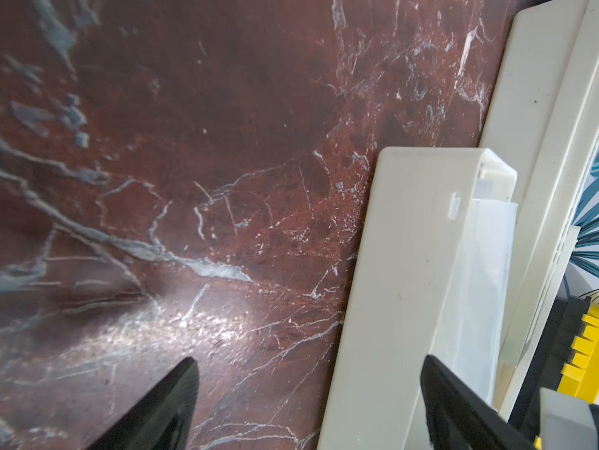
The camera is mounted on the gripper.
The camera's distance to the spot at pixel (156, 148) comes out to 99 mm.
In the depth comparison of the spot at pixel (120, 191) and the spot at pixel (350, 295), the closer one is the spot at pixel (120, 191).
In this image, the depth of the spot at pixel (494, 17) is roughly 236 mm.
The camera's distance to the spot at pixel (582, 111) comes out to 214 mm.
From the camera, the spot at pixel (561, 175) is more distant than the spot at pixel (75, 396) by 118 mm.
